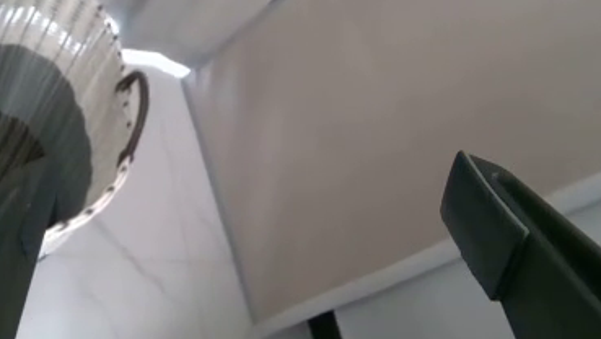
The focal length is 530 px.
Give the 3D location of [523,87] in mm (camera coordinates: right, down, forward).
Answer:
(403, -151, 1047)

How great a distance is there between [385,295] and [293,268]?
0.716 ft

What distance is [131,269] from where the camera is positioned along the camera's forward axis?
3.643 ft

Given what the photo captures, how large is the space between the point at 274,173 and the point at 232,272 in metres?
0.279

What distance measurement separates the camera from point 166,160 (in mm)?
1323

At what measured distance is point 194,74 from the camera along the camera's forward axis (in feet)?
4.952

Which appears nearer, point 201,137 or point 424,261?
point 424,261

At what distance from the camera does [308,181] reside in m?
1.282

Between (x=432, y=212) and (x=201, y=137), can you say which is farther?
(x=201, y=137)

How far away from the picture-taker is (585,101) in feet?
3.249

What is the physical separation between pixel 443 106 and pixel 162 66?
2.465 feet

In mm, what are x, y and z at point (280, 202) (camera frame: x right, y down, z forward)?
(-53, 84, 1319)

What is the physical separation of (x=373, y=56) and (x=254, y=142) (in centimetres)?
36.8

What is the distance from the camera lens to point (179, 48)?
4.571 ft

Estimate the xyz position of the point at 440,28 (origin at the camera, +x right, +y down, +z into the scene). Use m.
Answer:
(0.280, -0.288, 1.141)

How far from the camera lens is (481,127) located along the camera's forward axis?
42.64 inches

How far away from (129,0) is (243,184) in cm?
53.8

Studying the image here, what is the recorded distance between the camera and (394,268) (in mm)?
1148

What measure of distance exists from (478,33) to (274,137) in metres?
0.512

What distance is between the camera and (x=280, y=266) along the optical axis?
1.301 meters

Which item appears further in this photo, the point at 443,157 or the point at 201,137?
the point at 201,137
